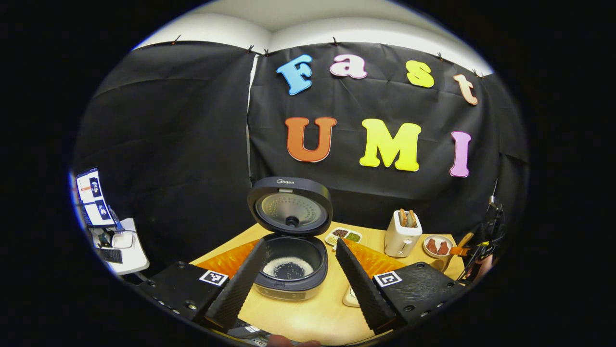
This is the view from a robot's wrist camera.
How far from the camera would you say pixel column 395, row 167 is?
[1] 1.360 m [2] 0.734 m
2

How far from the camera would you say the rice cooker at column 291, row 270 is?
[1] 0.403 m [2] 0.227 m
1

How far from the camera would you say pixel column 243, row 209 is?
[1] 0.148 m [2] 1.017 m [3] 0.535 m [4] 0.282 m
2

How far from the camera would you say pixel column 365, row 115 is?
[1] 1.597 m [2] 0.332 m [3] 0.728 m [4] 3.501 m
3

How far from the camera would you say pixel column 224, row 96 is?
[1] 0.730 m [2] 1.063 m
1

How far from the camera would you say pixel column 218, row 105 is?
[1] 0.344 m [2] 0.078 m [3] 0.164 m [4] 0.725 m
4

